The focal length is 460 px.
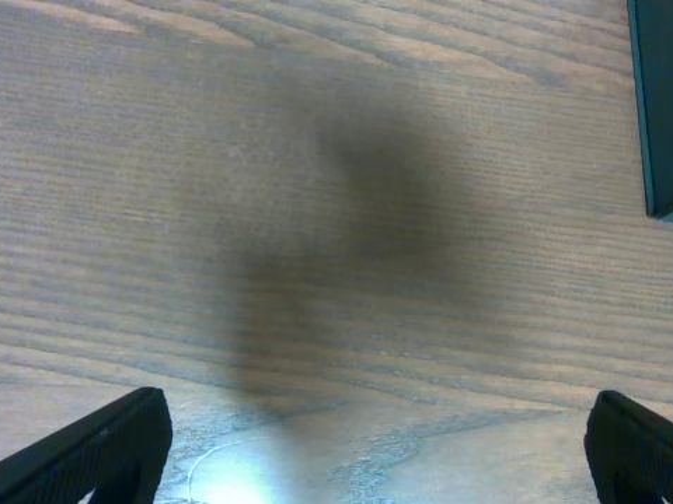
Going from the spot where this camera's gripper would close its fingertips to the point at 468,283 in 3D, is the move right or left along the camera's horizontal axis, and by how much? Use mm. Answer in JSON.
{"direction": "right", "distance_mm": 60}

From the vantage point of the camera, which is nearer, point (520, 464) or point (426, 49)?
point (520, 464)

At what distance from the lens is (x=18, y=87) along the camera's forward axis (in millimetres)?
240

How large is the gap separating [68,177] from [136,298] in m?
0.07

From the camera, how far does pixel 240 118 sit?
0.24 meters

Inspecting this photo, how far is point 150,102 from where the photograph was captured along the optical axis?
0.24 m

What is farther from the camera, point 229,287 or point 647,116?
point 647,116

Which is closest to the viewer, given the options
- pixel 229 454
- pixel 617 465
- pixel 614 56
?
pixel 617 465

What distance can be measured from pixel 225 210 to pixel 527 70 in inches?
7.45

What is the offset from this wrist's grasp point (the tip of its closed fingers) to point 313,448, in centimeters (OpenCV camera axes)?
(-1.7, 5.4, 11.0)

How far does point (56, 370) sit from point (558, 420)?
23.1cm

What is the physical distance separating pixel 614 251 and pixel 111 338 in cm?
25.4

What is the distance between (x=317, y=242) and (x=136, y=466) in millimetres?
149

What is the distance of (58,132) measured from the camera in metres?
0.23

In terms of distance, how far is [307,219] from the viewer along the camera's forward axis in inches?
9.04

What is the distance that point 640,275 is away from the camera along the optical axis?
230mm

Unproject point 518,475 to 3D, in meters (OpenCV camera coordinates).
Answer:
(0.085, 0.104, 0.205)

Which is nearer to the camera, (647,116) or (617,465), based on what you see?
(617,465)

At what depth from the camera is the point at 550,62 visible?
0.849 feet

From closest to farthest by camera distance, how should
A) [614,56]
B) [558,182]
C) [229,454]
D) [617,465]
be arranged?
[617,465] → [229,454] → [558,182] → [614,56]

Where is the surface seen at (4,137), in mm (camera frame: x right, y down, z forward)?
(-160, -55, 233)

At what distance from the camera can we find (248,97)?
244 millimetres

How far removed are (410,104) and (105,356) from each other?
0.641ft

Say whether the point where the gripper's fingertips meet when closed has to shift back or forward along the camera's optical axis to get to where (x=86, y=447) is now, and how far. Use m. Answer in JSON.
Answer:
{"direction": "back", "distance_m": 0.021}

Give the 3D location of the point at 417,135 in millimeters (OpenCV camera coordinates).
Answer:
(44, -63, 243)

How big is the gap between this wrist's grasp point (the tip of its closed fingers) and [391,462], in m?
0.13

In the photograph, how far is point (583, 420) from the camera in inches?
8.32
